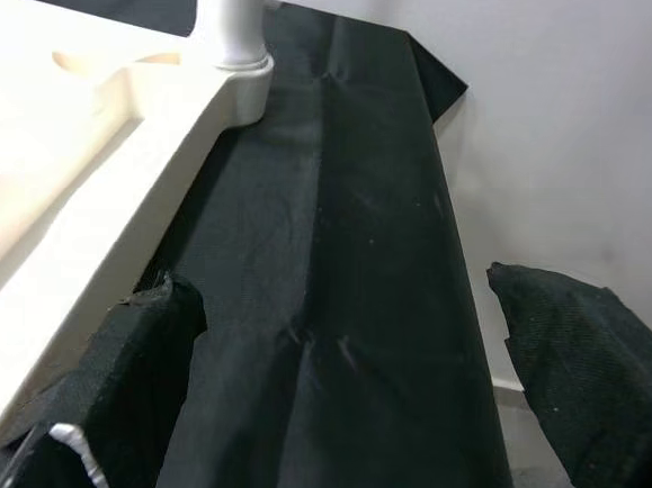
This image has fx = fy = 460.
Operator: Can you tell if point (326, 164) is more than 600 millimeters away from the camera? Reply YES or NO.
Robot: NO
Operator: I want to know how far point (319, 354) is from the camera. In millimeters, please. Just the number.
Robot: 180
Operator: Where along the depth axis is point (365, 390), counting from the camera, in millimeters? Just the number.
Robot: 173
